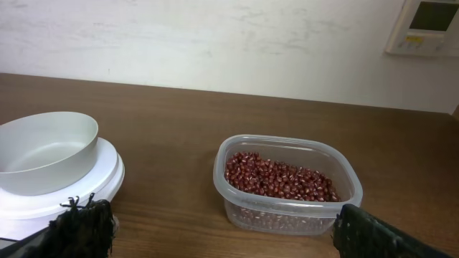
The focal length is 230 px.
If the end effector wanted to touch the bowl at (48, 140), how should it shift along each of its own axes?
Left: 9.6 inches, down: 2.9 inches, forward: 8.0 inches

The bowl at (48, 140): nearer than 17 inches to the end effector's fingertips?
Yes

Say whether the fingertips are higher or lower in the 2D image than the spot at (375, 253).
Higher

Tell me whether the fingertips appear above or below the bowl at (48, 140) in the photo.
Below

